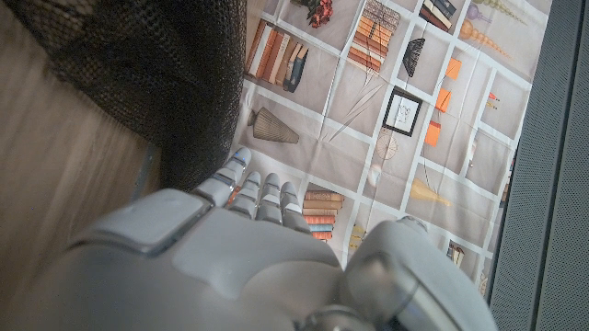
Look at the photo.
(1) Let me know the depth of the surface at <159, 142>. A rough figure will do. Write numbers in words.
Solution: Two hundred ten millimetres.
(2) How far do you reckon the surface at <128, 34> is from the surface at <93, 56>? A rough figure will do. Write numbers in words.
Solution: Twenty-three millimetres.
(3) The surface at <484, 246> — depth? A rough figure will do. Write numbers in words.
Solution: Six hundred thirty millimetres.
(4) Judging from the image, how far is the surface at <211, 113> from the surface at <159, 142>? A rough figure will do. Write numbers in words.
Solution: Sixty-four millimetres.
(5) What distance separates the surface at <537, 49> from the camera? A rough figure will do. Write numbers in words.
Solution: Six hundred fifty-one millimetres.
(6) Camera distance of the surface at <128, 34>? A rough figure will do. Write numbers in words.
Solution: One hundred twenty-six millimetres.
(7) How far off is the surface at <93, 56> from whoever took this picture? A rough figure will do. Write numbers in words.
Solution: One hundred twenty-two millimetres.
